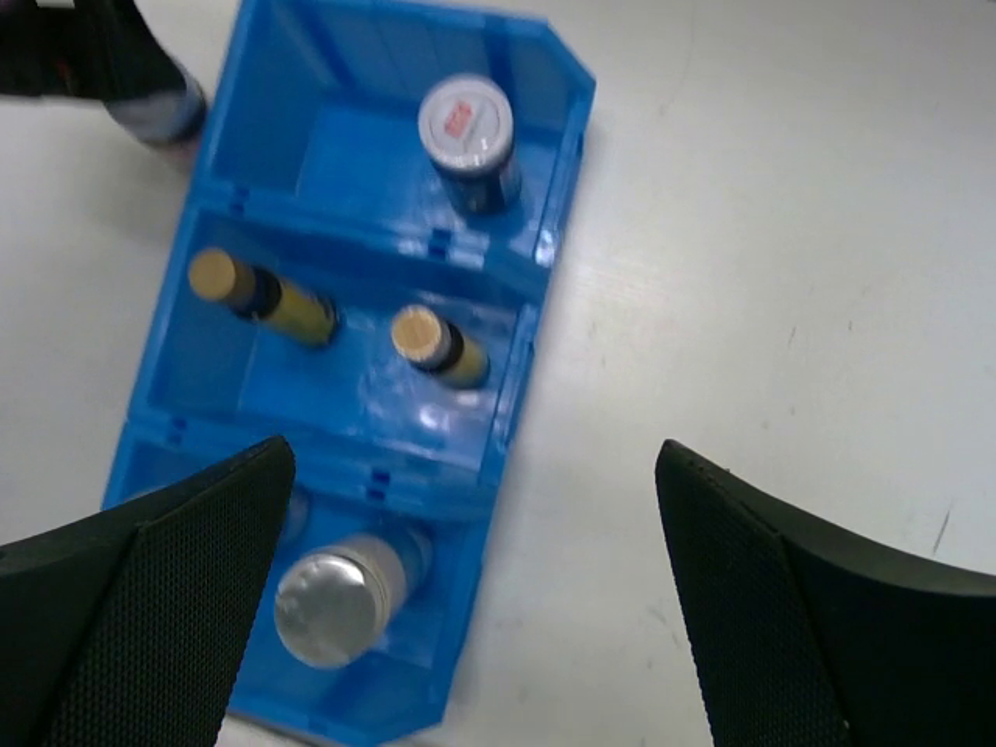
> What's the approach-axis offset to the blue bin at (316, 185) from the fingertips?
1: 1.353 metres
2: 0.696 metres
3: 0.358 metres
3: 0.358 metres
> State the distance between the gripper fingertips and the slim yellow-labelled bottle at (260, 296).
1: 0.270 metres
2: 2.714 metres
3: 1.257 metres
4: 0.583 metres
1: 0.270 metres
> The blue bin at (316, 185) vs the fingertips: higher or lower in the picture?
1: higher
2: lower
1: higher
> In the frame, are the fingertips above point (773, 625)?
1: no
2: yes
2: yes
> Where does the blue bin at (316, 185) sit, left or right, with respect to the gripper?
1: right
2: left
2: left
